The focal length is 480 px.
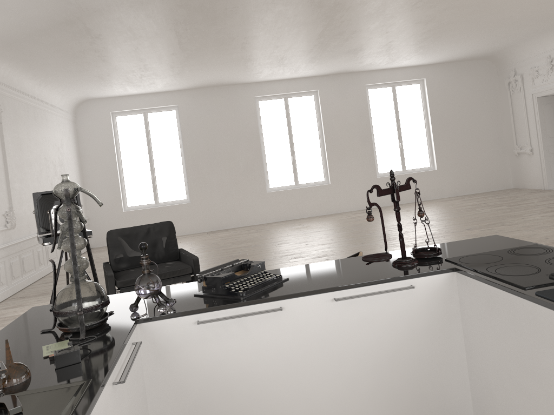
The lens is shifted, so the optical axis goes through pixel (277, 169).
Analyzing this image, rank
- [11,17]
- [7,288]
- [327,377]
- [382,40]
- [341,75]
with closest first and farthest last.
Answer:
[327,377] → [11,17] → [7,288] → [382,40] → [341,75]

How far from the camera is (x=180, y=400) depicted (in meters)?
2.06

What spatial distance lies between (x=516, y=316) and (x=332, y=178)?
450 inches

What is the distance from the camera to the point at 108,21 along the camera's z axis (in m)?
6.78

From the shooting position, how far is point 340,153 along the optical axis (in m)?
13.2

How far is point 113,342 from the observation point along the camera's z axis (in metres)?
1.78

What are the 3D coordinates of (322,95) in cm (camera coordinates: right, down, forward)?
(125, -204, 1319)

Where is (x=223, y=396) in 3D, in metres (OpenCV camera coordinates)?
(-0.23, 0.99, 2.08)

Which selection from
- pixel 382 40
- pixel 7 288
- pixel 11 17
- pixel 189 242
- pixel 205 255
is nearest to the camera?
pixel 11 17

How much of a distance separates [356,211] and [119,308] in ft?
36.6

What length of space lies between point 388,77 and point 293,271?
11.7m

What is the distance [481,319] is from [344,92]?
1161 centimetres

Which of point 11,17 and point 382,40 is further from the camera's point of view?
point 382,40

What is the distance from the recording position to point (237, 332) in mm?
2098

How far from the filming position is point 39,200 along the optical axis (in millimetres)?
5527

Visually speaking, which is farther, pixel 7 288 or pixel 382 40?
pixel 382 40

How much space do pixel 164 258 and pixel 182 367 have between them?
12.7 ft

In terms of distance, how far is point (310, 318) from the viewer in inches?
84.3

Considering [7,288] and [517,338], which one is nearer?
[517,338]

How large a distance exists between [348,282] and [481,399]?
30.8 inches

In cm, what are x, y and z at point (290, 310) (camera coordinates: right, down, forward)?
(6, 63, 213)

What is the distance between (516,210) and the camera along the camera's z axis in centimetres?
957

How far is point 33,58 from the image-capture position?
8.11 m
